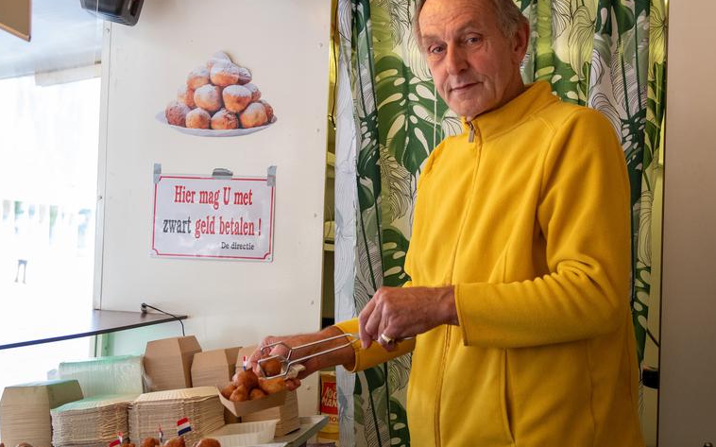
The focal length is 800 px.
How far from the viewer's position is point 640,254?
8.77 ft

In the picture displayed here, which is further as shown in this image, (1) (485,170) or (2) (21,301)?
(2) (21,301)

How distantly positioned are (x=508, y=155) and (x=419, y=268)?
1.18 ft

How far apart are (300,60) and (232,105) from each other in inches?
12.5

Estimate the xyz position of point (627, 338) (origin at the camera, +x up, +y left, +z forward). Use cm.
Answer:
(-24, -55, 162)

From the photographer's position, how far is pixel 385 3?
2963mm

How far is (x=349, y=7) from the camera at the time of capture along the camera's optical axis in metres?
2.91

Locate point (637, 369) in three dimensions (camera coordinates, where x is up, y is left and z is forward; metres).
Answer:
(-0.30, -0.58, 1.64)

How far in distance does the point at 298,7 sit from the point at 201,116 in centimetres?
57

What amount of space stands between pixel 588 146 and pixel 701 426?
160cm

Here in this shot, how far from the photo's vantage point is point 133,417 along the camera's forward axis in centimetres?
214

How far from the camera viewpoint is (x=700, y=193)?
268 cm

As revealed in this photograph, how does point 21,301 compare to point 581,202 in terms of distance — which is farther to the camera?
point 21,301

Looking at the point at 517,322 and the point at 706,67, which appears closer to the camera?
the point at 517,322

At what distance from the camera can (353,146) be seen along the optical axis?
288cm

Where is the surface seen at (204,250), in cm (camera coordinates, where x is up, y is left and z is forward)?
(-11, 60, 311)

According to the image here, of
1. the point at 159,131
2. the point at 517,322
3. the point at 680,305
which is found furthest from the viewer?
the point at 159,131

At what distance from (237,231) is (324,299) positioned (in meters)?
0.43

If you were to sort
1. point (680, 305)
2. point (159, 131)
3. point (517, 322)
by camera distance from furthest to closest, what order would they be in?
1. point (159, 131)
2. point (680, 305)
3. point (517, 322)

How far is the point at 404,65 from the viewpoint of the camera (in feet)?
9.67

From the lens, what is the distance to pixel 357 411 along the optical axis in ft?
9.35

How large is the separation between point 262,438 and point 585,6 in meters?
1.85

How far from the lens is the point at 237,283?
3.09 metres
